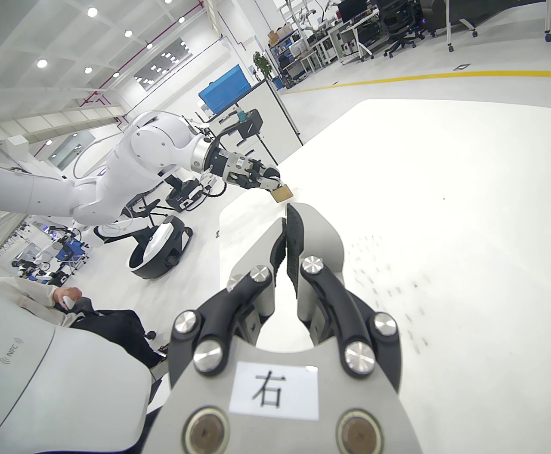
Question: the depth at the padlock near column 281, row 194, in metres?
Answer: 0.480

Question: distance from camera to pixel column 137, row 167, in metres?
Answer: 0.399

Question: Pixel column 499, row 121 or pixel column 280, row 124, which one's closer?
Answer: pixel column 499, row 121

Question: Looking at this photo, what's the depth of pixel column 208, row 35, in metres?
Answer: 5.267

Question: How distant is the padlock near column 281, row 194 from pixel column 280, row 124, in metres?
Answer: 1.826

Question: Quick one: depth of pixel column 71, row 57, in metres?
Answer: 3.821

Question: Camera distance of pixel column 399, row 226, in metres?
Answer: 0.271

